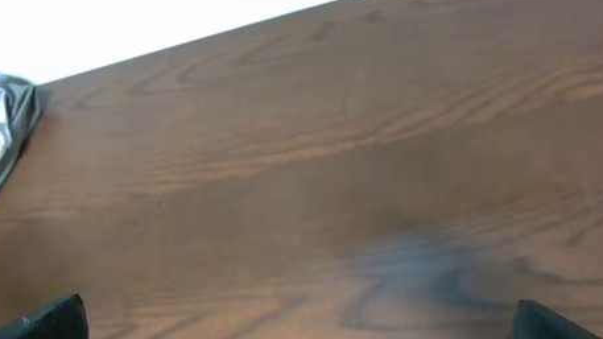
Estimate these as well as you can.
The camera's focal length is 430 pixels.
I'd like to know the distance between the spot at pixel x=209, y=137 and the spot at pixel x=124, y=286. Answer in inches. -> Around 9 in
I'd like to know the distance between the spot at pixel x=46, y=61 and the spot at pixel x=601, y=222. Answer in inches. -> Around 36 in
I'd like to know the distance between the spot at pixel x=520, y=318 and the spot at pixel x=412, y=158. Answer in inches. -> Around 17 in
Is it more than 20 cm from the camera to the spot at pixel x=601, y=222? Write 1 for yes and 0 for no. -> 1
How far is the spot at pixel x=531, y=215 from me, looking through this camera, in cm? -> Around 43 cm
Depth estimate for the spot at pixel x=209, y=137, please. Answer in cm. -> Around 62 cm
